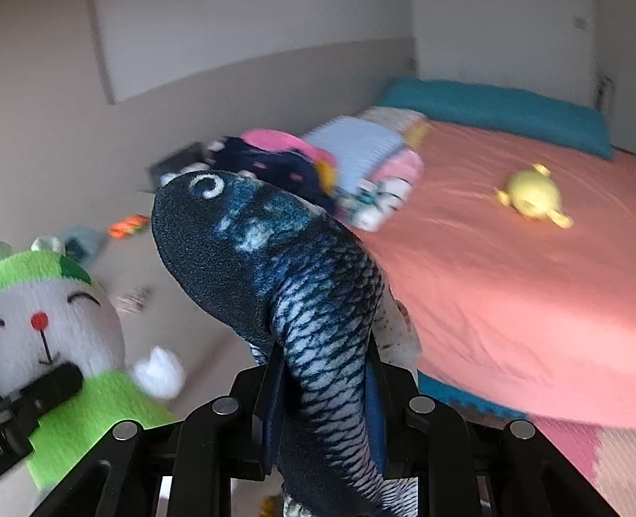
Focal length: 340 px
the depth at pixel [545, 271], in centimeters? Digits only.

71.9

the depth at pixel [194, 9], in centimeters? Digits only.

62.7

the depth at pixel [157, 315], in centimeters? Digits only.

36.1

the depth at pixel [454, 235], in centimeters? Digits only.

86.3

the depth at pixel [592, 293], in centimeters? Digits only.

63.7

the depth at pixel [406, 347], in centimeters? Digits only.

12.1

